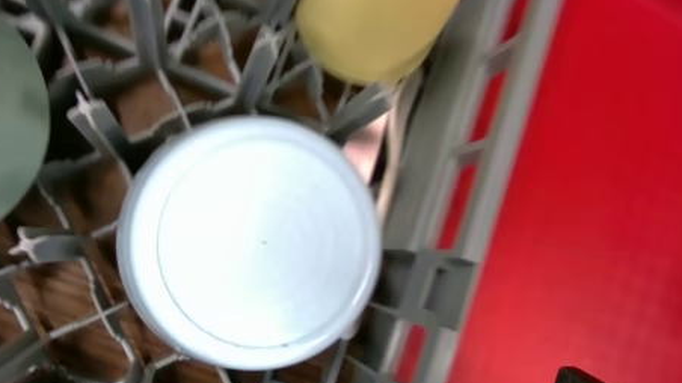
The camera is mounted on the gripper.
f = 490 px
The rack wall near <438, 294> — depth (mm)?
221 mm
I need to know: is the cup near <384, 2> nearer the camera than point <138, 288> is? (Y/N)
N
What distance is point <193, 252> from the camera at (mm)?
177 mm
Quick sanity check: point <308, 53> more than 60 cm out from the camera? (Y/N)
N
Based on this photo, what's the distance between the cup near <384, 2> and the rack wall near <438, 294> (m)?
0.127 m
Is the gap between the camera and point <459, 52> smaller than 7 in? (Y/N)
N
